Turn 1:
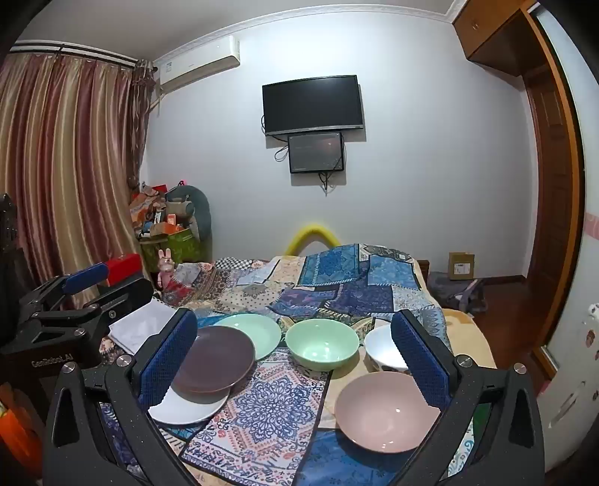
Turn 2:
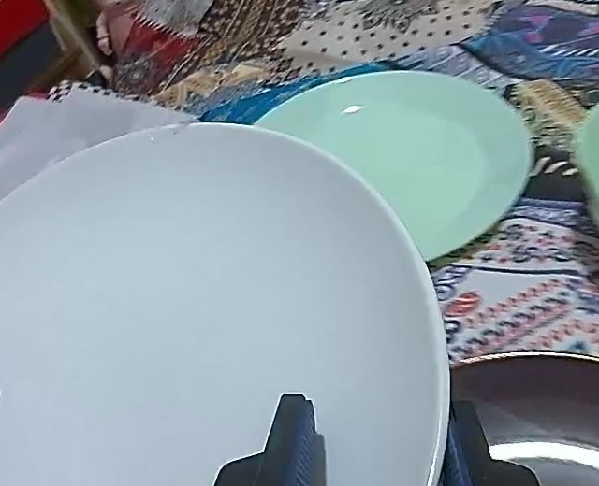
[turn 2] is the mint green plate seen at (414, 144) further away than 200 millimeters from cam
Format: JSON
{"value": true}
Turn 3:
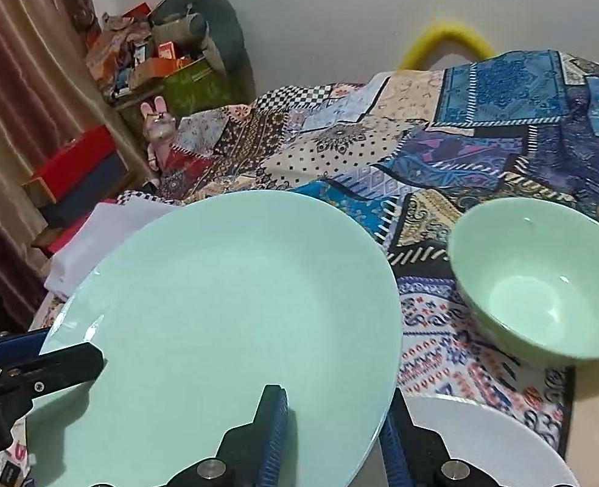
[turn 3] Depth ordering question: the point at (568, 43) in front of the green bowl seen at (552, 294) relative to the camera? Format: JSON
{"value": false}
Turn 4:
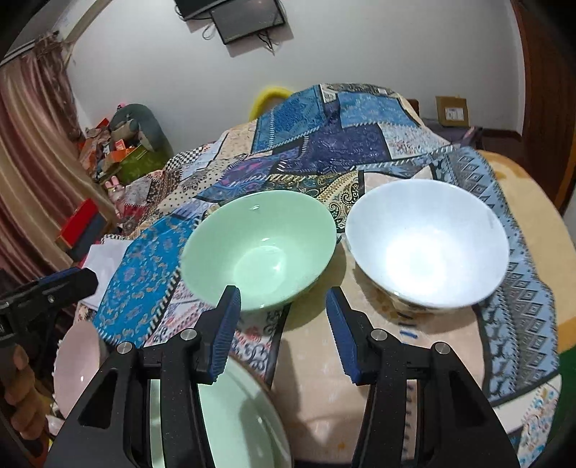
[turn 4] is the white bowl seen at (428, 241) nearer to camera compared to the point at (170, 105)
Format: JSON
{"value": true}
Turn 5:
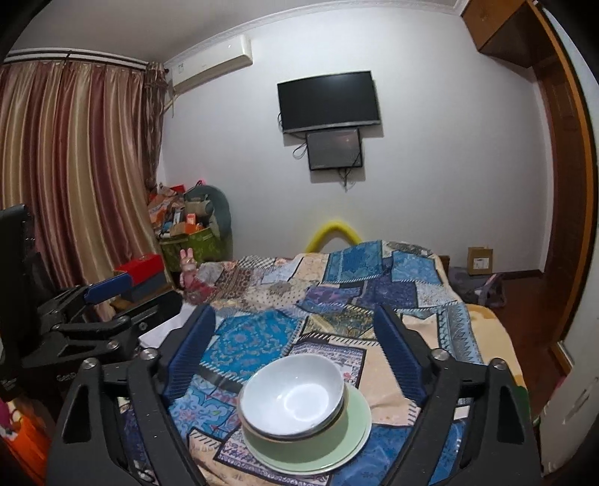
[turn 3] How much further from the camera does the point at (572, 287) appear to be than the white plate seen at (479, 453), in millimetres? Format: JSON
{"value_mm": 73}
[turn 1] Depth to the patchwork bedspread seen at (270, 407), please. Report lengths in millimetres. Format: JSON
{"value_mm": 320}
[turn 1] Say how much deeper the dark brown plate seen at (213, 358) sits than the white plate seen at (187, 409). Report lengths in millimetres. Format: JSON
{"value_mm": 129}
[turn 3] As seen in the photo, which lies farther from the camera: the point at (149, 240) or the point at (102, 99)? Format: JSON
{"value": "point at (102, 99)"}
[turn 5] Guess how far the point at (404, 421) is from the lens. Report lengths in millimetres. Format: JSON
{"value_mm": 254}
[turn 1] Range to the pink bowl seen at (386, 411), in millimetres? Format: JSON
{"value_mm": 280}
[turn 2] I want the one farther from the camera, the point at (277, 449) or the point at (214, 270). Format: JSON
{"value": "point at (214, 270)"}
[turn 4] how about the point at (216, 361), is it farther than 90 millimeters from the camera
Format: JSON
{"value": false}
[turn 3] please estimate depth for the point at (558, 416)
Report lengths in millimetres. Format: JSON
{"value_mm": 161}
